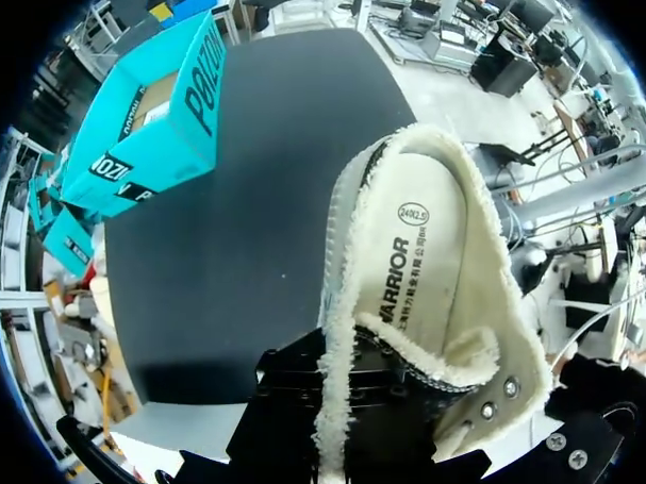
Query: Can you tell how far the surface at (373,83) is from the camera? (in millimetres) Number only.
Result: 377
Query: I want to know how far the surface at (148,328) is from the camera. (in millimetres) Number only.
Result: 282
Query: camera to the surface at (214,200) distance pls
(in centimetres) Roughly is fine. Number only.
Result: 32
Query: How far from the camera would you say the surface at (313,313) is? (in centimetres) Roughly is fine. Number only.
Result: 30
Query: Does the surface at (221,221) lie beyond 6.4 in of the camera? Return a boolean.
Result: true
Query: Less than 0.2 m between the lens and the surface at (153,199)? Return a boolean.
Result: false
